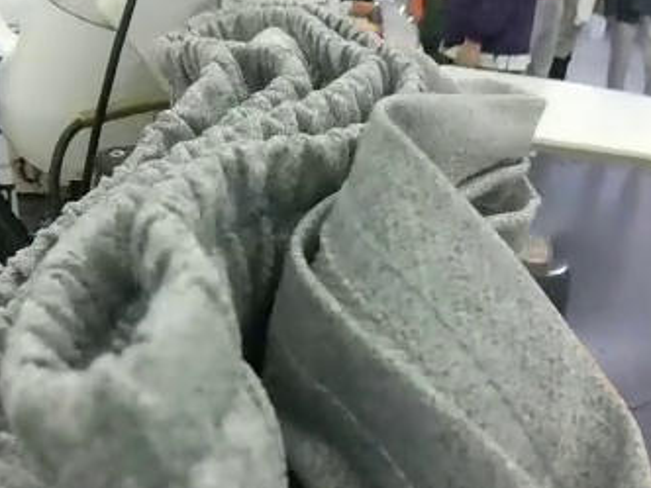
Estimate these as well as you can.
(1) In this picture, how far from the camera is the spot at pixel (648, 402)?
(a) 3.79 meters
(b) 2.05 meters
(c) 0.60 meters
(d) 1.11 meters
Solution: b
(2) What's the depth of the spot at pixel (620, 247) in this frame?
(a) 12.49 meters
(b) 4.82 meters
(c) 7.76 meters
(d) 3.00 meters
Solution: d
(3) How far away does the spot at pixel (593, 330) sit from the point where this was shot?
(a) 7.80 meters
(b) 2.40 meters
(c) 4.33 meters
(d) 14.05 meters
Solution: b
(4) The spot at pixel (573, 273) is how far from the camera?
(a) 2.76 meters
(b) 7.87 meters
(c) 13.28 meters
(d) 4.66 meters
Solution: a
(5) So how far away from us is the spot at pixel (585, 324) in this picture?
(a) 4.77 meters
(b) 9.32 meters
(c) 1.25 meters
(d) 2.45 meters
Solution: d
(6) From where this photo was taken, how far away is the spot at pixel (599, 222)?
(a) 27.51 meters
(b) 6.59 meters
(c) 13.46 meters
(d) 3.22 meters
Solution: d
